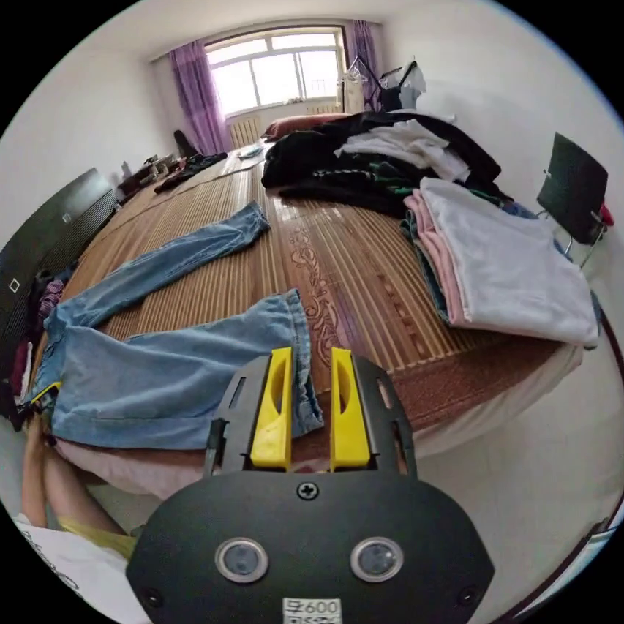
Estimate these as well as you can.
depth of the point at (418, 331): 24 centimeters
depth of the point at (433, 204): 29 centimeters
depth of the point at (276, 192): 57 centimeters
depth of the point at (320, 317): 27 centimeters
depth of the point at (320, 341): 25 centimeters
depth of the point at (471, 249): 23 centimeters
